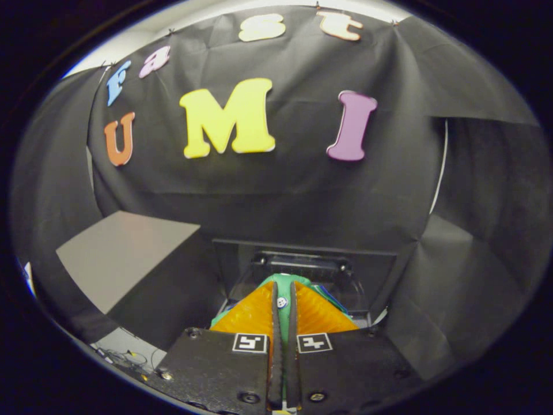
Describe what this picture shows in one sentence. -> A fisheye view over a gripper with orange fingers shows a black cloth backdrop with colorful letters spelling "Fast UMI" and a grey surface on the left.
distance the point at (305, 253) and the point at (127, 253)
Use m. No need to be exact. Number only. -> 0.37
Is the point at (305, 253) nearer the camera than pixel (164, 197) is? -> Yes
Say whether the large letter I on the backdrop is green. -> No, it is purple.
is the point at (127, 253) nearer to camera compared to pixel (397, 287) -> Yes
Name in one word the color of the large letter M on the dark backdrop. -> Yellow
